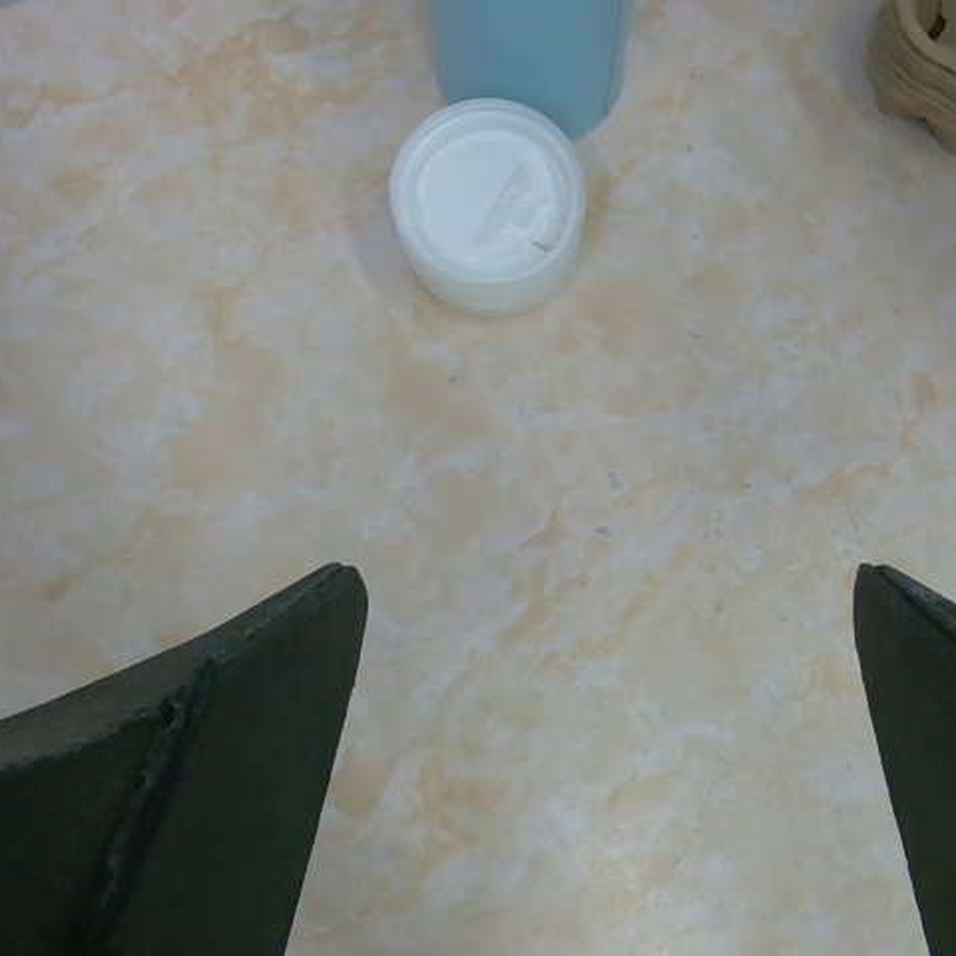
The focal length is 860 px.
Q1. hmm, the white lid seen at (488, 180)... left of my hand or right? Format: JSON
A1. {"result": "left"}

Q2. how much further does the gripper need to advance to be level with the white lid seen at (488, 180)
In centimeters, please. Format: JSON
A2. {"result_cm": 29.8}

